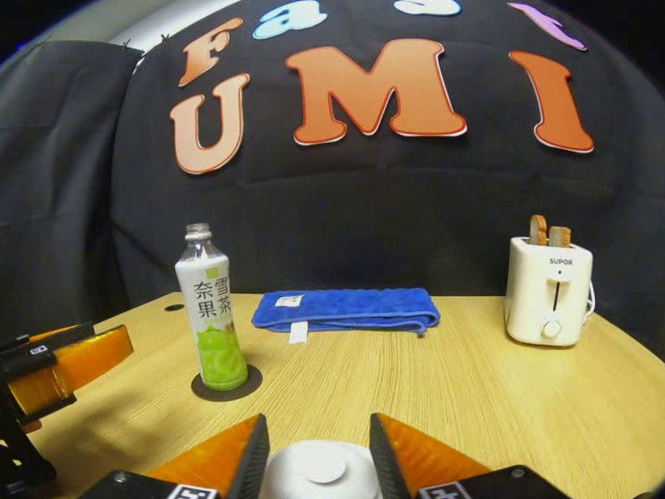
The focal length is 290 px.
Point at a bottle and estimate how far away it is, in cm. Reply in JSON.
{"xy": [202, 266], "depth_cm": 27.8}
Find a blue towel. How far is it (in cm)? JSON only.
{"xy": [398, 309], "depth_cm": 53.6}
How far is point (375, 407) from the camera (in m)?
0.292
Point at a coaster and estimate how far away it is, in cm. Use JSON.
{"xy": [218, 396], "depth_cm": 32.7}
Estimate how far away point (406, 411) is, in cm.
27.8
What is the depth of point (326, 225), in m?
0.676
